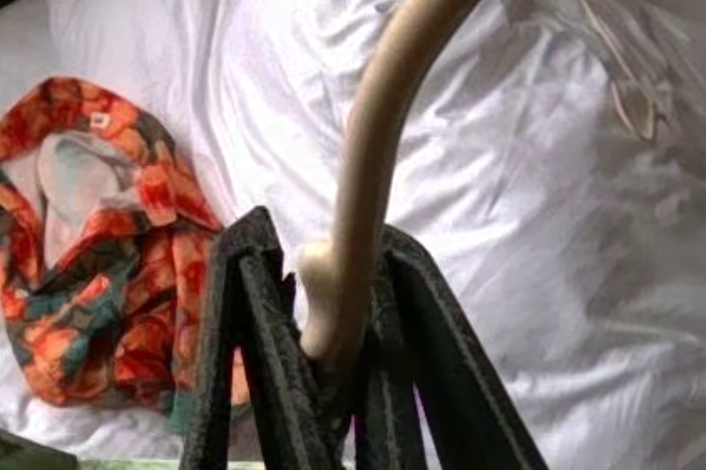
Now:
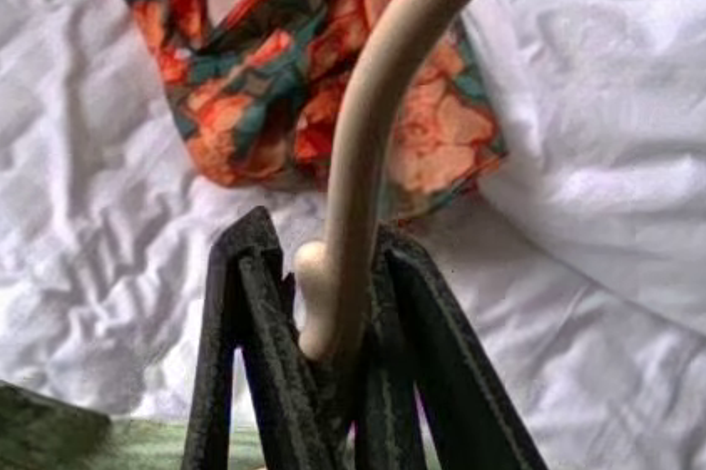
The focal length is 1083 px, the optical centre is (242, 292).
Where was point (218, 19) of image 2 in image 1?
[52, 263]
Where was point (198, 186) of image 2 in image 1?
[33, 406]
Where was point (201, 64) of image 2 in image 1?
[36, 302]
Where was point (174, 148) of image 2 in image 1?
[13, 374]
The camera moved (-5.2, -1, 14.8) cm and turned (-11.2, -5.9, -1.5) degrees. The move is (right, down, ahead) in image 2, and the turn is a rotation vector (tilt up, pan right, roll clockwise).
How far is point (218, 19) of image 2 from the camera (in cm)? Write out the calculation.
In image 1: (52, 263)
Lens distortion: small
With the camera's turn undone = (52, 263) rotated by (11.2, 5.9, 1.5) degrees = (166, 45)
Shift in x = 166 - 218 = -52 px
Pixels from centre = 166 - 242 = -76 px
Depth = (focal length × move right - pixels from centre × move ahead) / shift = (1083 × (-5.2) - (-76) × 14.8) / (-52) = (-5631.6 - (-1124.8)) / (-52) = -4506.8 / (-52) = 86.7 cm
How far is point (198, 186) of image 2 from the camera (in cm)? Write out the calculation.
In image 1: (33, 406)
Lens distortion: small
With the camera's turn undone = (33, 406) rotated by (11.2, 5.9, 1.5) degrees = (147, 189)
Shift in x = 147 - 198 = -51 px
Pixels from centre = 147 - 242 = -95 px
Depth = (focal length × move right - pixels from centre × move ahead) / shift = (1083 × (-5.2) - (-95) × 14.8) / (-51) = (-5631.6 - (-1406)) / (-51) = -4225.6 / (-51) = 82.9 cm
